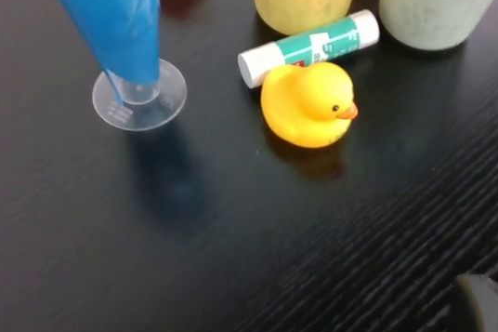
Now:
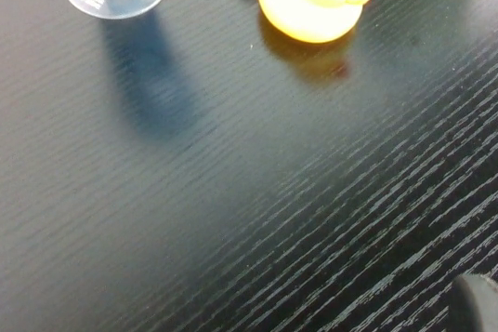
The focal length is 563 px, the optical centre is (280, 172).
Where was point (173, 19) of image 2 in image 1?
[189, 129]
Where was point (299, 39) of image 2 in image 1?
[298, 145]
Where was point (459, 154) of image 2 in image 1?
[441, 248]
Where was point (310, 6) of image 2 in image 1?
[307, 120]
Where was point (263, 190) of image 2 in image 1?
[269, 283]
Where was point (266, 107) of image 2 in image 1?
[270, 207]
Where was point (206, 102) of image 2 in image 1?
[219, 204]
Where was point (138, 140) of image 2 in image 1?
[160, 241]
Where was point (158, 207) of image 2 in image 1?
[177, 302]
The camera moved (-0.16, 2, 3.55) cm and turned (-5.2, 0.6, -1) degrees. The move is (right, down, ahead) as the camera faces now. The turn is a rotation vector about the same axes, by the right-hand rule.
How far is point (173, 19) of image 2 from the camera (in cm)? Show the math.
Same point in image 1: (189, 129)
Lens distortion: small
Without the rotation = (189, 129) rotated by (5.2, -0.6, 1) degrees = (183, 75)
Shift in y = 75 - 19 = 56 px
Pixels from centre = 75 - 172 = -97 px
Depth = (focal length × move down - pixels from centre × move ahead) / shift = (563 × 2 - (-97) × 3.55) / 56 = (1126 - (-344.35)) / 56 = 1470.35 / 56 = 26.3 cm
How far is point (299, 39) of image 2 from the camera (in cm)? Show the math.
Same point in image 1: (298, 145)
Lens distortion: small
Without the rotation = (298, 145) rotated by (5.2, -0.6, 1) degrees = (293, 94)
Shift in y = 94 - 39 = 55 px
Pixels from centre = 94 - 172 = -78 px
Depth = (focal length × move down - pixels from centre × move ahead) / shift = (563 × 2 - (-78) × 3.55) / 55 = (1126 - (-276.9)) / 55 = 1402.9 / 55 = 25.5 cm
